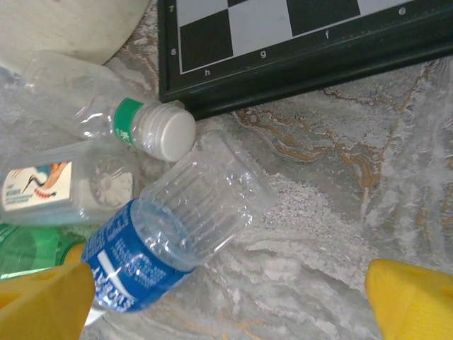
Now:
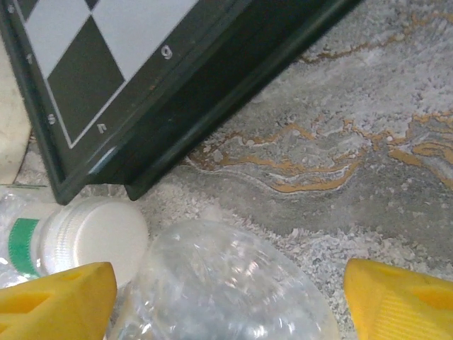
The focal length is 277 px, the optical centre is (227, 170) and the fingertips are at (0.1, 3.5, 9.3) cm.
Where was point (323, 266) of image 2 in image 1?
[283, 195]
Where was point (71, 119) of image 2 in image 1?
[188, 58]
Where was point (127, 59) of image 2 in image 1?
[239, 45]
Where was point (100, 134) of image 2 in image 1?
[204, 75]
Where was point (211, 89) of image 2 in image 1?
[272, 82]
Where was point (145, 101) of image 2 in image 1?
[241, 72]
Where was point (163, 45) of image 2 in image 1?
[263, 50]
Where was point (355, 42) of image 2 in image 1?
[351, 95]
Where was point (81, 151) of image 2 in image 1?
[187, 79]
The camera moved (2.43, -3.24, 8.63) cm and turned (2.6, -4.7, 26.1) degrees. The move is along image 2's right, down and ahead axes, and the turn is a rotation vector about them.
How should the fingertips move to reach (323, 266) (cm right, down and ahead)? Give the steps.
In image 1: (283, 195)
Lens distortion: small
With the camera's turn undone = (283, 195) rotated by (-2.6, 4.7, -26.1) degrees = (315, 175)
Parallax in y = 175 - 266 = -91 px
Pixels from centre = 175 - 170 = 5 px
Depth = (focal length * move down - pixels from centre * move ahead) / parallax = (277 * (-3.24) - 5 * 8.63) / (-91) = (-897.48 - 43.15) / (-91) = -940.63 / (-91) = 10.3 cm
Right of the camera = (x - centre x) * depth / focal length = (323 - 227) * 10.3 / 277 = 3.6 cm
Down from the camera = (y - centre y) * depth / focal length = (266 - 170) * 10.3 / 277 = 3.6 cm
Offset = (right, down, depth) - fingertips = (3.6, 3.6, 10.3) - (0.1, 3.5, 9.3) = (3.5, 0.1, 1.0) cm
Would the fingertips close on that exact spot? maybe
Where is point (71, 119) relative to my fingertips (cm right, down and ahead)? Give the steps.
In image 1: (188, 58)
Lens distortion: small
With the camera's turn undone = (188, 58) rotated by (-2.6, 4.7, -26.1) degrees = (170, 96)
Parallax in x = 170 - 71 = 99 px
Pixels from centre = 170 - 227 = -57 px
Depth = (focal length * move right - pixels from centre * move ahead) / parallax = (277 * 2.43 - (-57) * 8.63) / 99 = (673.11 - (-491.91)) / 99 = 1165.02 / 99 = 11.8 cm
Right of the camera = (x - centre x) * depth / focal length = (71 - 227) * 11.8 / 277 = -6.6 cm
Down from the camera = (y - centre y) * depth / focal length = (119 - 170) * 11.8 / 277 = -2.2 cm
Offset = (right, down, depth) - fingertips = (-6.6, -2.2, 11.8) - (0.1, 3.5, 9.3) = (-6.7, -5.7, 2.5) cm
Would the fingertips close on that exact spot? no
